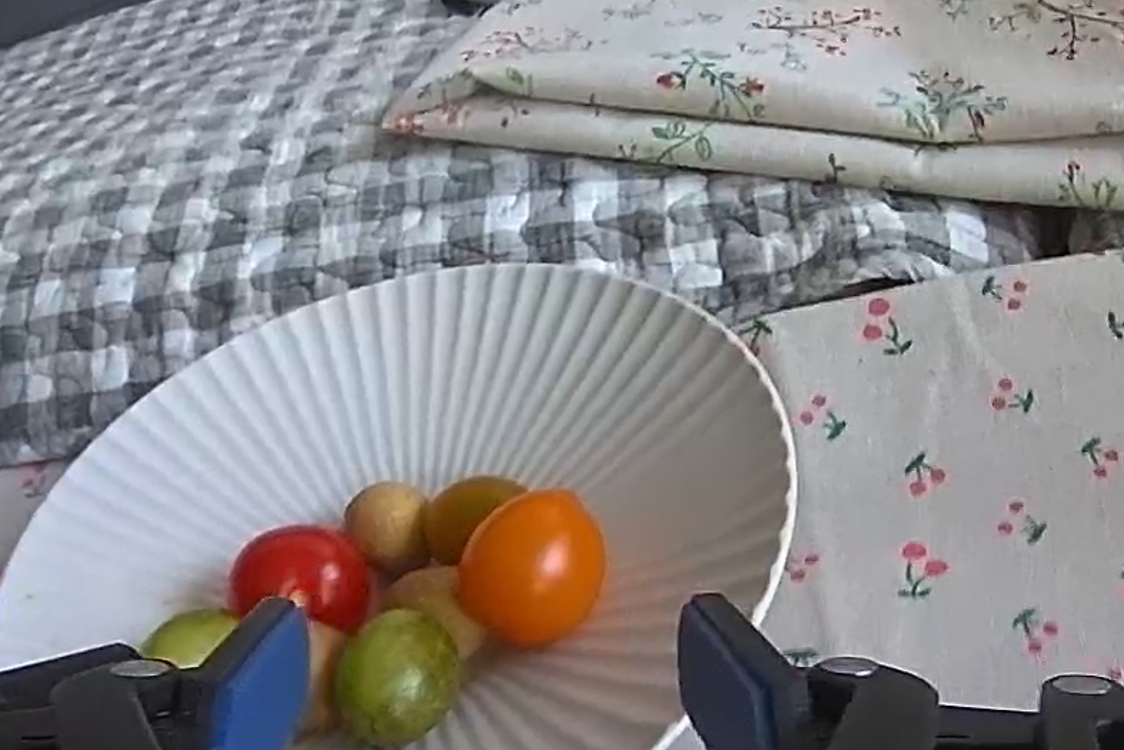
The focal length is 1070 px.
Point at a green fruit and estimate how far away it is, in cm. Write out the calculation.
Location: (402, 669)
Edges: (335, 677), (459, 677)
Apparent size = 459 - 335 = 124 px
True size ~ 2.8 cm
Distance = focal length * true size / apparent size = 1070 * 2.8 / 124 = 24.2 cm
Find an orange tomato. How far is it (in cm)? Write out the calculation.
Location: (536, 558)
Edges: (471, 616), (596, 522)
Apparent size = sqrt((596 - 471)**2 + (616 - 522)**2) = 156 px
True size ~ 3.6 cm
Distance = focal length * true size / apparent size = 1070 * 3.6 / 156 = 24.7 cm
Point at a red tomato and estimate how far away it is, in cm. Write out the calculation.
Location: (306, 564)
Edges: (233, 564), (371, 585)
Apparent size = sqrt((371 - 233)**2 + (585 - 564)**2) = 140 px
True size ~ 3.6 cm
Distance = focal length * true size / apparent size = 1070 * 3.6 / 140 = 27.5 cm
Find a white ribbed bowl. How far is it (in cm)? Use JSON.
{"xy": [592, 384], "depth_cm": 30.2}
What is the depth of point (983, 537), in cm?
25.0
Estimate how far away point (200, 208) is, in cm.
41.8
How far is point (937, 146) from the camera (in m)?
0.337
